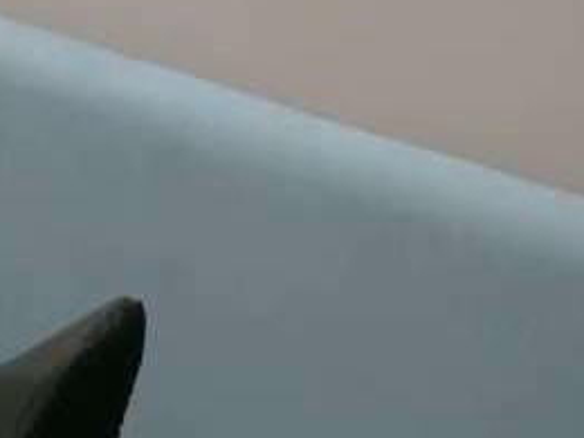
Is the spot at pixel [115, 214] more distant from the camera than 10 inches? Yes.
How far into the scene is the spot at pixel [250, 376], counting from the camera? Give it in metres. 0.784 metres.
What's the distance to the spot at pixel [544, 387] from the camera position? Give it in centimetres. 65.1 centimetres.
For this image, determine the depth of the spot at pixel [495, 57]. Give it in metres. 0.778 metres.
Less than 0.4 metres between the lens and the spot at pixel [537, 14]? No.
